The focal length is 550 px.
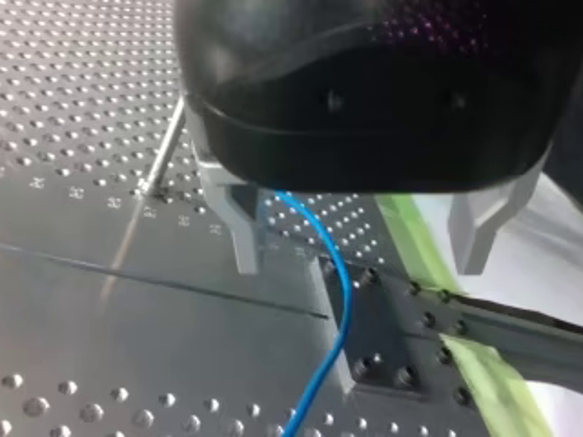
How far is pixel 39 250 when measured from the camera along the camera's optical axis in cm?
27.1

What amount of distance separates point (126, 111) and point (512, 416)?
0.329 metres

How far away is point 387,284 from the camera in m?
0.385

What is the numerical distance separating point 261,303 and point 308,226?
9.8 cm

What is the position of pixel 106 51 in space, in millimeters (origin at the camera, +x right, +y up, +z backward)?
(-148, 134, -458)

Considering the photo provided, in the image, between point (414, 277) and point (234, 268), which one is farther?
point (414, 277)

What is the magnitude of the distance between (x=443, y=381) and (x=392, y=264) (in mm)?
104

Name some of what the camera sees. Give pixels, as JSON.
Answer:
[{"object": "blue cable", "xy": [347, 306]}]

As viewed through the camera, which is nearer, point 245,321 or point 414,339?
point 245,321

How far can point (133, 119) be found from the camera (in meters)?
0.399

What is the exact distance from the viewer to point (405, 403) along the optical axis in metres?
0.303

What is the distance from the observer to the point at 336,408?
0.278m

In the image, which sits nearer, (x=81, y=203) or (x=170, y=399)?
(x=170, y=399)

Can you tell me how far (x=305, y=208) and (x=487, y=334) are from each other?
16.4 cm

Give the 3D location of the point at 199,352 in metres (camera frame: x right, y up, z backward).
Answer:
(-0.044, -0.064, -0.267)

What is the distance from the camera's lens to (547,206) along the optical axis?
706 millimetres

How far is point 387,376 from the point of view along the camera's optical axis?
30.7cm

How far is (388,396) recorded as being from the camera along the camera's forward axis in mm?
301
